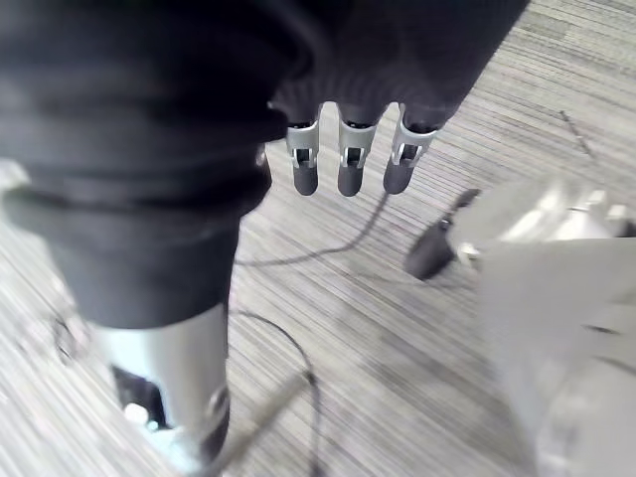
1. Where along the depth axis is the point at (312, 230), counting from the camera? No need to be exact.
about 0.66m
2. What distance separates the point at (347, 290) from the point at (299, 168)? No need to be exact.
about 0.50m
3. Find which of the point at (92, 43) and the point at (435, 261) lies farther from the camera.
the point at (435, 261)
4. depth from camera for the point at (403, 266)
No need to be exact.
about 0.59m
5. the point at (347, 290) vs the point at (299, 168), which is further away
the point at (347, 290)
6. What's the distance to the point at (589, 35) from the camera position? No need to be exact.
about 0.50m
